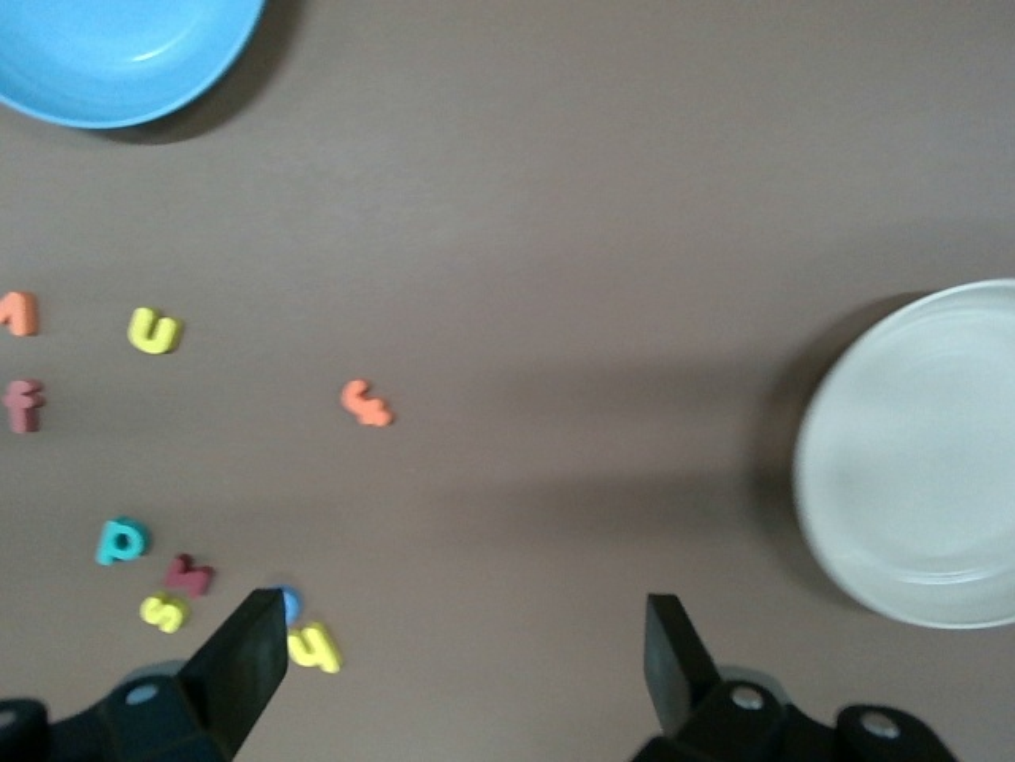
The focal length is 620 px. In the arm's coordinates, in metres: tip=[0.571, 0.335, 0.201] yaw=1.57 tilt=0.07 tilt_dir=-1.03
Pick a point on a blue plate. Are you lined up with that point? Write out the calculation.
Blue plate: pixel (119, 56)
Going straight down, the gripper lands at: (509, 431)
Gap right in the image ≈ -0.213 m
Gap up in the image ≈ 0.216 m
Image right, in the arm's axes = (cos(yaw), sin(yaw)) = (cos(1.57), sin(1.57)) = (0.001, 1.000)
Image up, in the arm's axes = (-sin(yaw), cos(yaw)) = (-1.000, 0.001)
Move = gap right × image right + gap up × image up = -0.213 × (0.001, 1.000) + 0.216 × (-1.000, 0.001) = (-0.216, -0.213) m
Goal = tip + move = (0.571, 0.335) + (-0.216, -0.213) = (0.355, 0.122) m
Length of the move = √((-0.216)² + (-0.213)²) = 0.303 m
Lined up (within 0.02 m)? 0.303 ≥ 0.02, so no
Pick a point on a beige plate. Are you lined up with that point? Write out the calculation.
Beige plate: pixel (920, 461)
Going straight down, the gripper lands at: (509, 431)
Gap right in the image ≈ 0.239 m
Gap up in the image ≈ -0.017 m
Image right, in the arm's axes = (cos(yaw), sin(yaw)) = (cos(1.57), sin(1.57)) = (0.001, 1.000)
Image up, in the arm's axes = (-sin(yaw), cos(yaw)) = (-1.000, 0.001)
Move = gap right × image right + gap up × image up = 0.239 × (0.001, 1.000) + (-0.017) × (-1.000, 0.001) = (0.017, 0.239) m
Goal = tip + move = (0.571, 0.335) + (0.017, 0.239) = (0.588, 0.574) m
Length of the move = √(0.017² + 0.239²) = 0.240 m
Lined up (within 0.02 m)? 0.240 ≥ 0.02, so no
